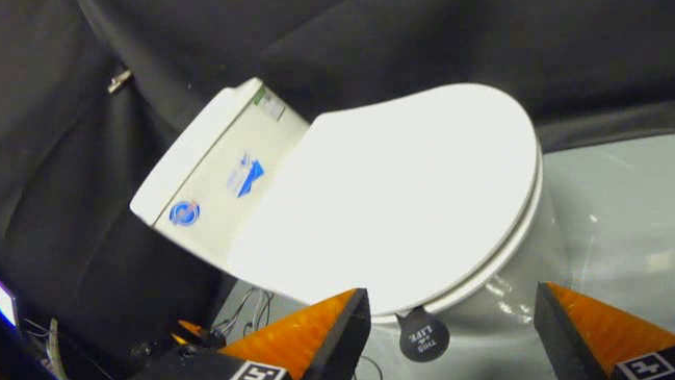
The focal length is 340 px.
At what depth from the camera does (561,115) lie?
0.62m

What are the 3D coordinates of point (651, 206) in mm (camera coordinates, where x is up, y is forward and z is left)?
(-53, 396, -517)

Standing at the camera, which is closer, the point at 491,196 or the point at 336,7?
the point at 491,196

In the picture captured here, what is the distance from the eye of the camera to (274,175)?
649mm

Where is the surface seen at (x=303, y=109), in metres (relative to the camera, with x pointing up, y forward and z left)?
(0.269, 1.008, 0.112)

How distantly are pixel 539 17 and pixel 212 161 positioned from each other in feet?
2.16

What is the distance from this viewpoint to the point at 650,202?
400 mm

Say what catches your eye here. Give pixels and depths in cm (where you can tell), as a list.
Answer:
- toilet (505,317)
- small dark round tag (424,335)
- tank (219,166): 59.1 cm

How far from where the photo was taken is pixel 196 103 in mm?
1251

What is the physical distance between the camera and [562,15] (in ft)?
1.41

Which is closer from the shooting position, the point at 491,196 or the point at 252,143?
the point at 491,196

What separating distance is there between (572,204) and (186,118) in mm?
1341

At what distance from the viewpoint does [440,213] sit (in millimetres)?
297

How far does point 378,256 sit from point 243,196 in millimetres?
360

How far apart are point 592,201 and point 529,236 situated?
381 millimetres

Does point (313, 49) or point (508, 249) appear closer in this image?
point (508, 249)

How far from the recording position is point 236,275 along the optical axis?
0.52 m

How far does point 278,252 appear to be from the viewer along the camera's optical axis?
45.5cm
